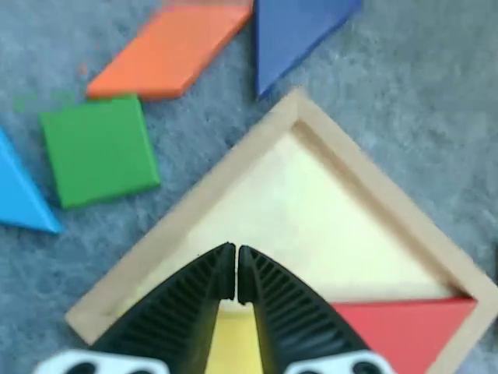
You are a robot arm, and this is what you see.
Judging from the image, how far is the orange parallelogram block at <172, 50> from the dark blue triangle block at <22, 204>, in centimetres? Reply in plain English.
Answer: The distance of the orange parallelogram block at <172, 50> from the dark blue triangle block at <22, 204> is about 7.7 cm.
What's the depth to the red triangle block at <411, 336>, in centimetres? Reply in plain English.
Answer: In this image, the depth of the red triangle block at <411, 336> is roughly 13.4 cm.
